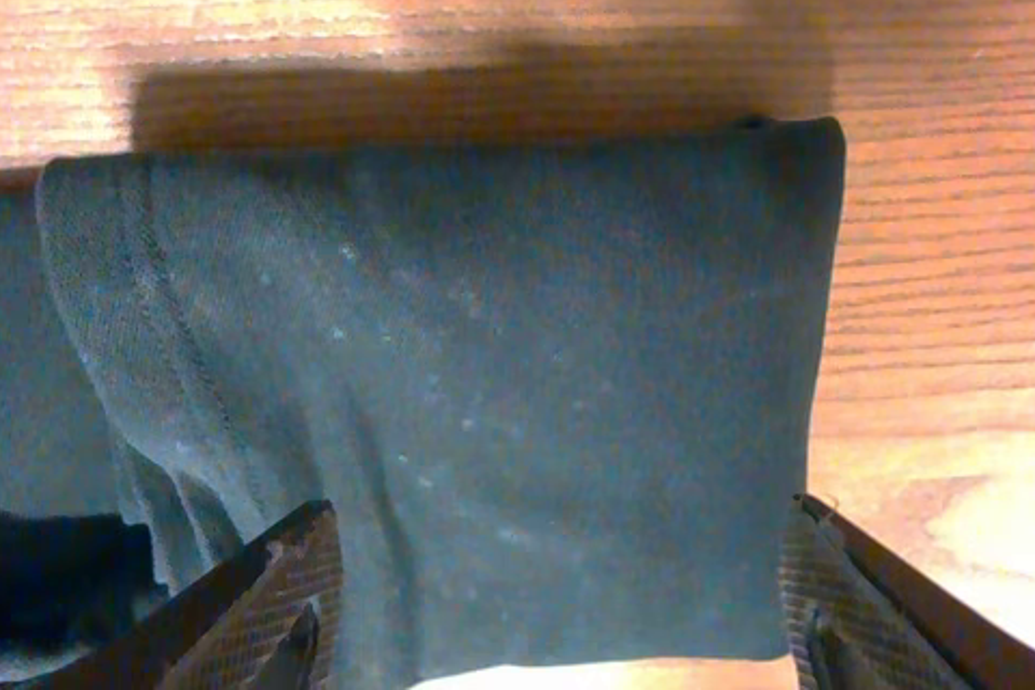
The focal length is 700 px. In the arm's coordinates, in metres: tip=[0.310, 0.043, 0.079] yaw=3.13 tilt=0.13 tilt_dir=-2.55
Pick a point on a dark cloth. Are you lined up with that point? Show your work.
Dark cloth: pixel (473, 341)
Going straight down, the gripper lands at: (526, 365)
Offset right in the picture ≈ -0.011 m
Offset up in the picture ≈ 0.006 m
Picture right, in the arm's axes = (cos(yaw), sin(yaw)) = (cos(3.13), sin(3.13)) = (-1.000, 0.012)
Picture up, in the arm's axes = (-sin(yaw), cos(yaw)) = (-0.012, -1.000)
Move = offset right × picture right + offset up × picture up = -0.011 × (-1.000, 0.012) + 0.006 × (-0.012, -1.000) = (0.011, -0.006) m
Target = tip + move = (0.310, 0.043) + (0.011, -0.006) = (0.321, 0.037) m
Distance to move = √(0.011² + (-0.006)²) = 0.013 m
Lined up (within 0.02 m)? 0.013 < 0.02, so yes
